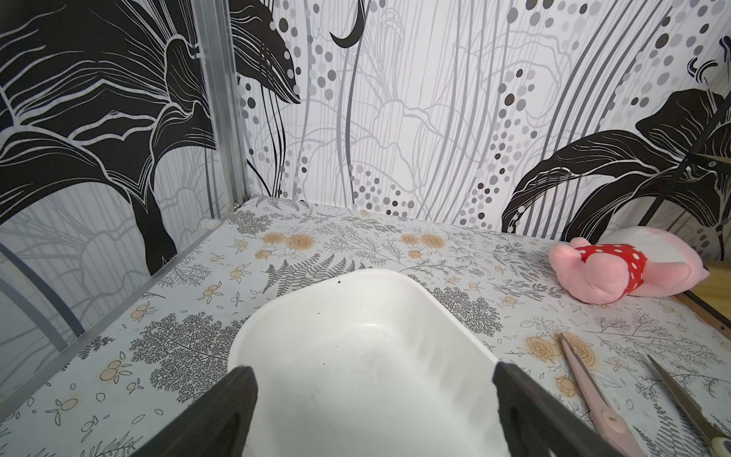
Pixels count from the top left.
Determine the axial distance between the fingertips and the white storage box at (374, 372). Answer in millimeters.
90 millimeters.
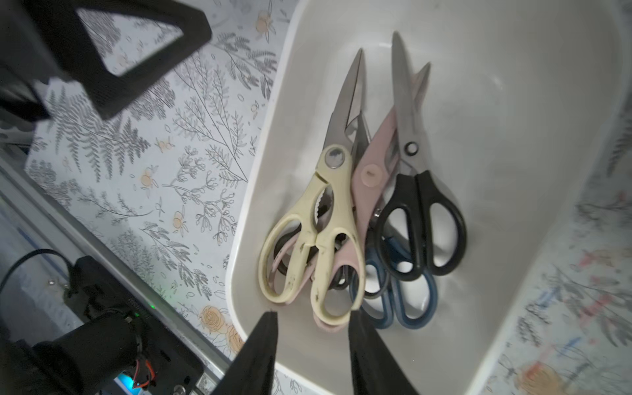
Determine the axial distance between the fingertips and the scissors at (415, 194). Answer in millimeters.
82 millimeters.
